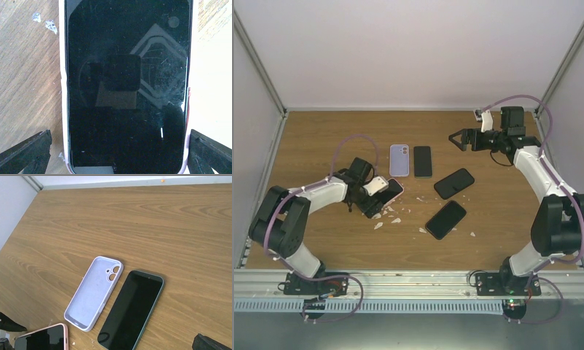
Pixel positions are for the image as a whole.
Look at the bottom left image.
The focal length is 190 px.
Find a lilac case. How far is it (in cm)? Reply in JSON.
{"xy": [93, 293], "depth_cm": 38.2}
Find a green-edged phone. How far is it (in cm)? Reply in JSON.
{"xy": [131, 312], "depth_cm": 31.8}
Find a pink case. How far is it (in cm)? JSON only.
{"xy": [41, 348], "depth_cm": 38.6}
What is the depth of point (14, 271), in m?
0.585
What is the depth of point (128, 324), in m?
0.313
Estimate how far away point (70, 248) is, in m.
0.486
